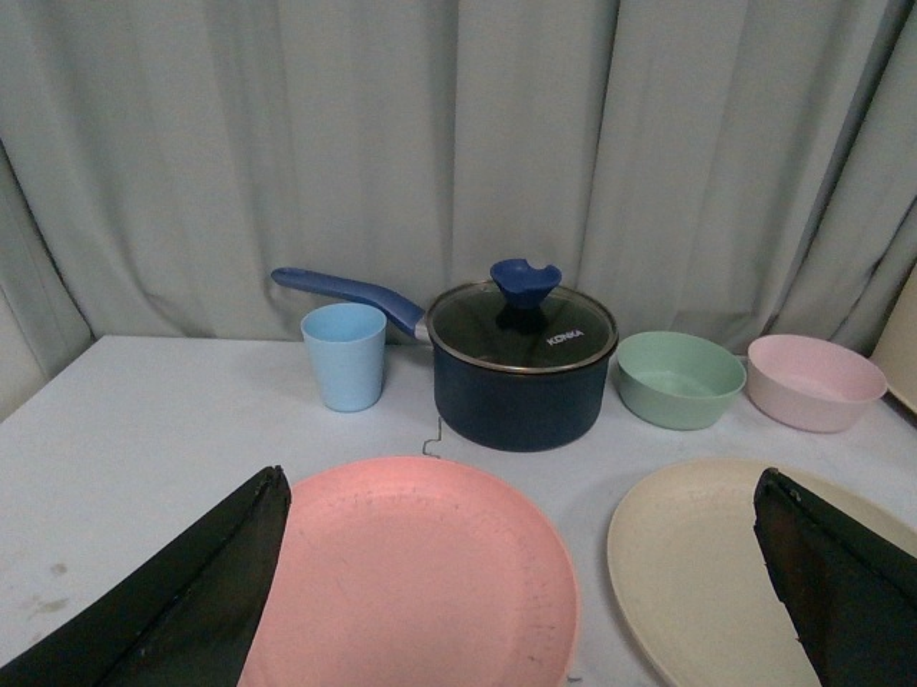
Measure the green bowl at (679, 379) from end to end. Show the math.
True size ≈ 11.8 cm
Opposite edges: (616, 380), (744, 380)
Size in pixels = 744 - 616 = 128 px
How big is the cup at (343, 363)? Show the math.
True size ≈ 10.3 cm
Opposite edges: (343, 304), (343, 411)
Size in pixels = 411 - 304 = 107 px
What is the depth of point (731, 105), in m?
0.492
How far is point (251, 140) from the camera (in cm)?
51.1
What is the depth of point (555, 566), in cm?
36.9
